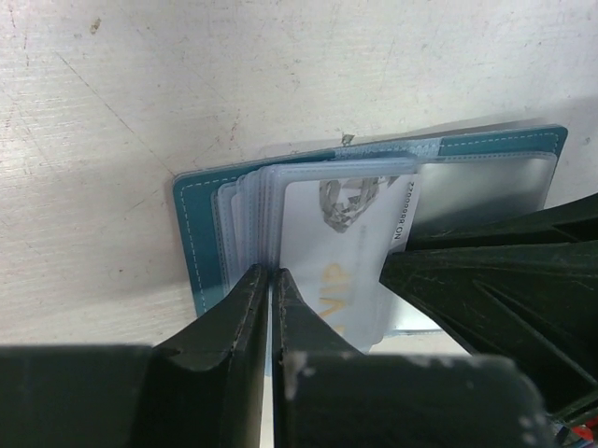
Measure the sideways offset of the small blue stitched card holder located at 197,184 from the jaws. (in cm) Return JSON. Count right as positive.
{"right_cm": -2.4}

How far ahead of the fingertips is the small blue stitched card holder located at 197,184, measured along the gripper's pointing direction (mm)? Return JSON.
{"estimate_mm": 15}

